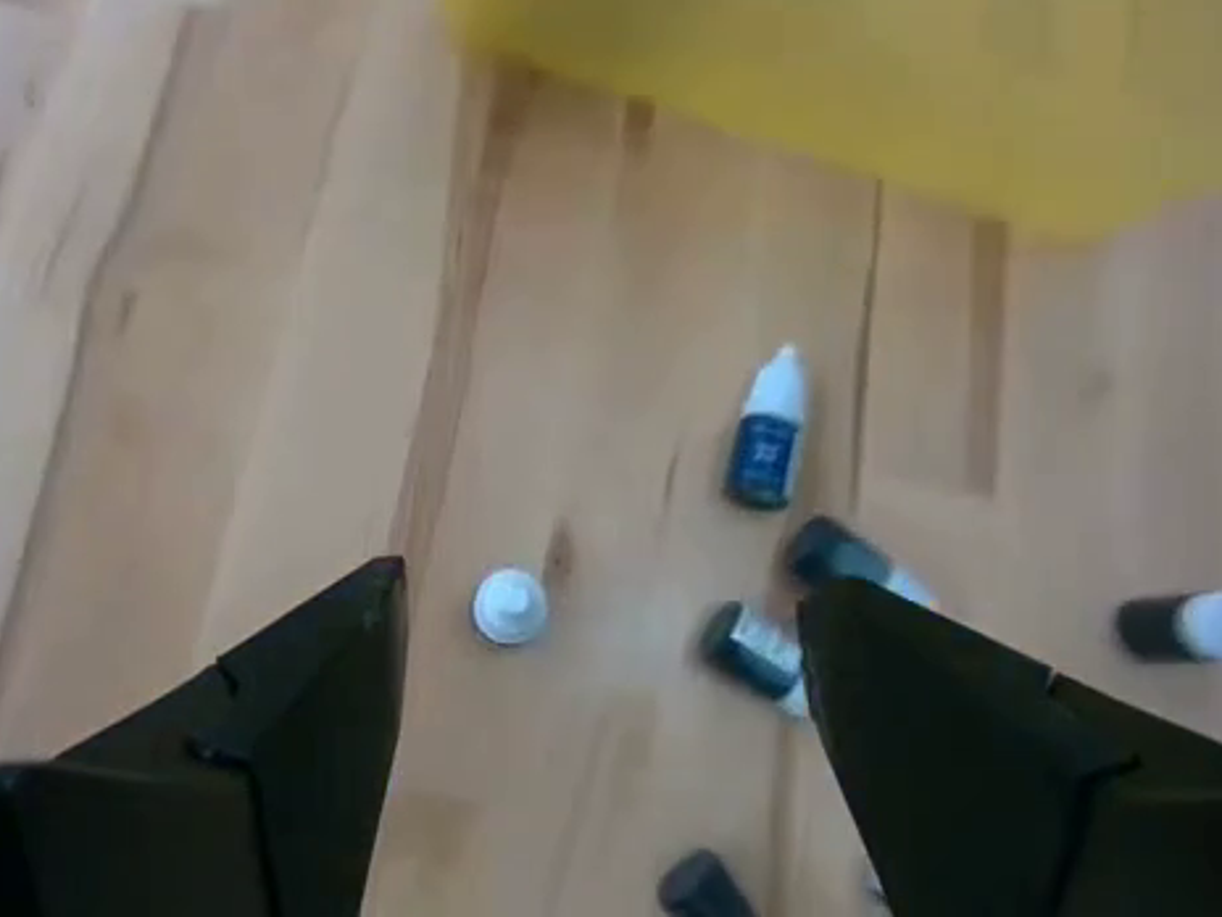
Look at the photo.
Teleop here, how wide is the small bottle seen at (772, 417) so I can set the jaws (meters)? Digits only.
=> 0.017
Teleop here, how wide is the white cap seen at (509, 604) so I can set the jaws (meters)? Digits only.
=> 0.018
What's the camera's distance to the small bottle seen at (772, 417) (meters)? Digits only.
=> 0.238
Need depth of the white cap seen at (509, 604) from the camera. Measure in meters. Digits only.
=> 0.201
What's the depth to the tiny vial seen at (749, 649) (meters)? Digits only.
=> 0.221
